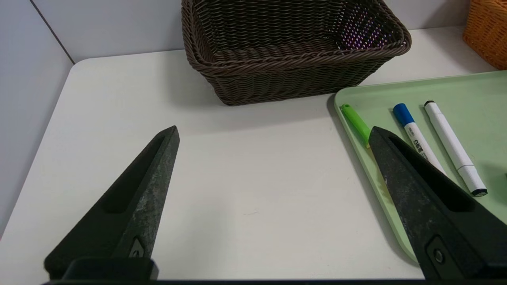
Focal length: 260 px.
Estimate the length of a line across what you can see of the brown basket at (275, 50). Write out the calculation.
Actual size ≈ 27.5 cm
Edges: (186, 52), (405, 52)
Size in pixels = 405 − 186 = 219 px
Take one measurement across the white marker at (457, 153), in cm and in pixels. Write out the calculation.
Actual size ≈ 14.6 cm
Edges: (426, 102), (482, 195)
Size in pixels = √((482 − 426)² + (195 − 102)²) = 109 px
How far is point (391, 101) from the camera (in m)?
0.40
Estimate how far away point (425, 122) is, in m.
0.37
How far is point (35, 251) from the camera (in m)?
0.28
